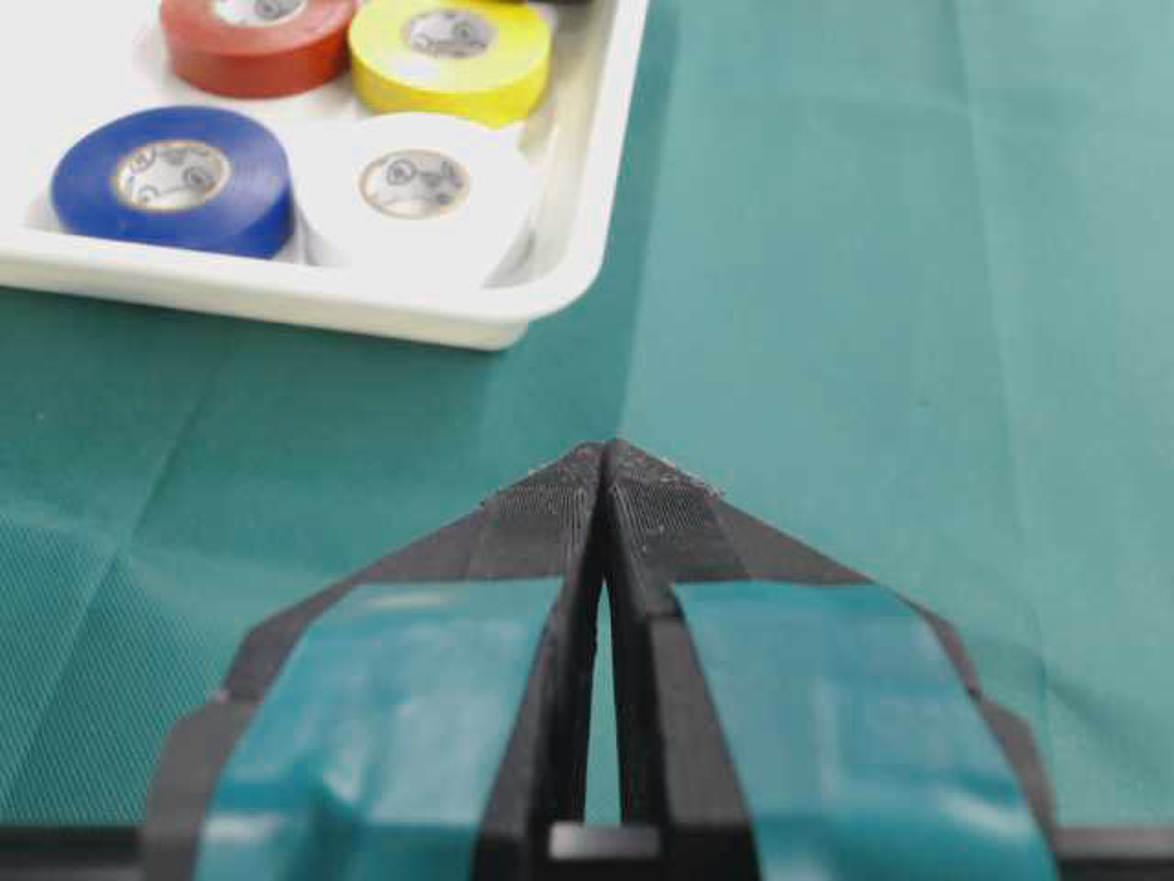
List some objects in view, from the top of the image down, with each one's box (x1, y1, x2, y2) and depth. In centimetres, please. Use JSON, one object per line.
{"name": "white tray", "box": [0, 0, 649, 349], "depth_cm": 38.1}
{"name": "yellow tape roll", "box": [349, 0, 552, 127], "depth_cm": 37.5}
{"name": "red tape roll", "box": [160, 0, 358, 97], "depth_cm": 37.0}
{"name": "blue tape roll", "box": [51, 106, 294, 259], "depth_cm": 32.6}
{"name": "white tape roll", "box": [292, 114, 539, 288], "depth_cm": 33.0}

